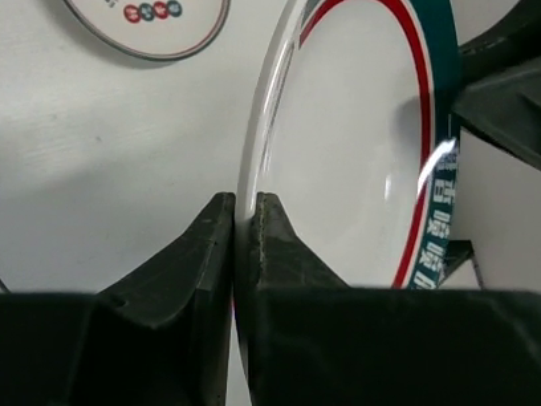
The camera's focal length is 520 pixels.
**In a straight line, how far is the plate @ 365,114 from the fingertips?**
4.2 inches, roughly.

